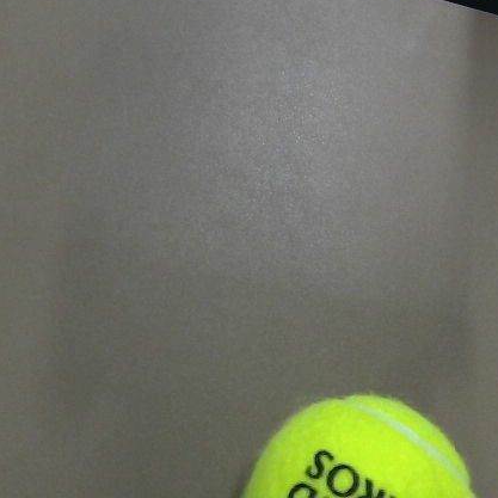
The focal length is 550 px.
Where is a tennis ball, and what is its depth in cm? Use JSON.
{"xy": [361, 444], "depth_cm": 15.4}
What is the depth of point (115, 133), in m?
0.225
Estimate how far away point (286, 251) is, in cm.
22.3
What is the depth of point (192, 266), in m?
0.214
